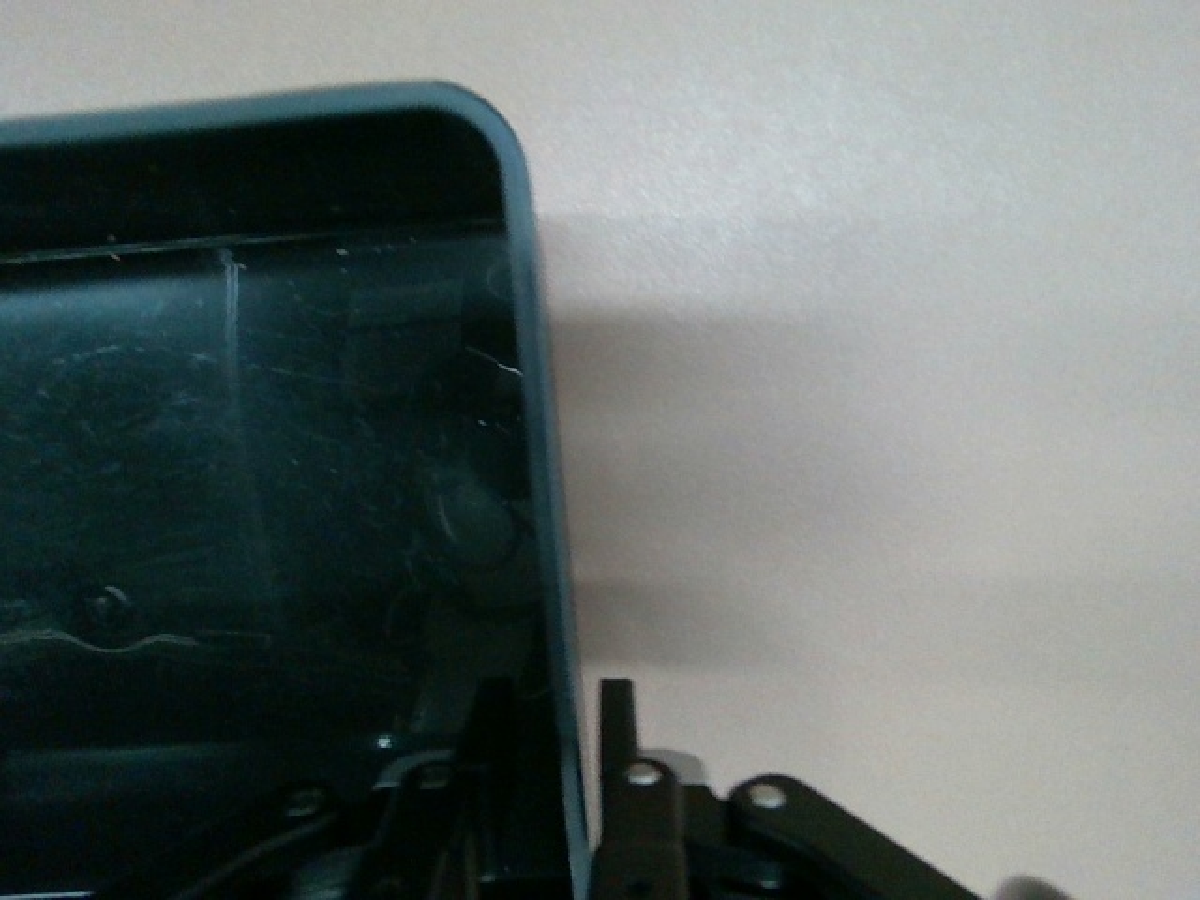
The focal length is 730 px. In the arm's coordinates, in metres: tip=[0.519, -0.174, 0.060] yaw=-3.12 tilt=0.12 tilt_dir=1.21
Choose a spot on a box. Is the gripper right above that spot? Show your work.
Box: pixel (244, 469)
Going straight down, the gripper lands at: (576, 604)
Gap right in the picture ≈ -0.090 m
Gap up in the picture ≈ 0.046 m
Picture right, in the arm's axes = (cos(yaw), sin(yaw)) = (cos(-3.12), sin(-3.12)) = (-1.000, -0.022)
Picture up, in the arm's axes = (-sin(yaw), cos(yaw)) = (0.022, -1.000)
Move = gap right × picture right + gap up × picture up = -0.090 × (-1.000, -0.022) + 0.046 × (0.022, -1.000) = (0.091, -0.044) m
Target = tip + move = (0.519, -0.174) + (0.091, -0.044) = (0.610, -0.218) m
Length of the move = √(0.091² + (-0.044)²) = 0.101 m
Lined up (within 0.02 m)? 0.101 ≥ 0.02, so no
